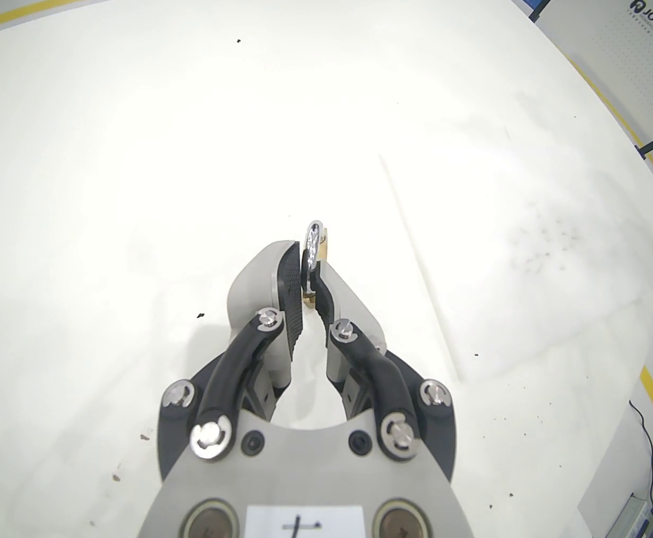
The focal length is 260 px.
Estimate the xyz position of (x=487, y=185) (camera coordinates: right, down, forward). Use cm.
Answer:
(15.9, -8.3, 25.3)

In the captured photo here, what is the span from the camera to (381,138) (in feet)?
0.75

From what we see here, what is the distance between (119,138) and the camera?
162 mm

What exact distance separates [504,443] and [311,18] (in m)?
0.42

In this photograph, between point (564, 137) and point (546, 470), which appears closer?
point (546, 470)

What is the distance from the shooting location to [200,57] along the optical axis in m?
0.20

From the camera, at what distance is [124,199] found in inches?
6.05

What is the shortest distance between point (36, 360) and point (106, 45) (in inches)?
9.46

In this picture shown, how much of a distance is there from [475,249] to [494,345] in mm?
81

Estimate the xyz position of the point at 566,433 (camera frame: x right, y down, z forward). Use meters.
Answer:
(0.203, 0.139, 0.206)

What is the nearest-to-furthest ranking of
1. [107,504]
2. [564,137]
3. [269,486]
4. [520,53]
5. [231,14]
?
[269,486]
[107,504]
[231,14]
[564,137]
[520,53]

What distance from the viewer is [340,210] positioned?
0.647 feet

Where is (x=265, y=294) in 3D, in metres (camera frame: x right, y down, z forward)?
(-0.021, 0.009, 0.089)

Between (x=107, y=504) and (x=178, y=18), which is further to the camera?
(x=178, y=18)

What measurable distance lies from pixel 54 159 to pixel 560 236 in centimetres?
44.0

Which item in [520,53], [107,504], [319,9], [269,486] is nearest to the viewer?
[269,486]

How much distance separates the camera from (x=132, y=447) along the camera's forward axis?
0.12m

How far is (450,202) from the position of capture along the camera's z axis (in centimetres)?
23.2

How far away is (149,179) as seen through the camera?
16.1cm

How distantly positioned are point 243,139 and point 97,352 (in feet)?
0.56

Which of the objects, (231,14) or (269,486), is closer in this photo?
(269,486)

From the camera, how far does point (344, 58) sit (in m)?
0.25

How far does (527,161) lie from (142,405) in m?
0.41
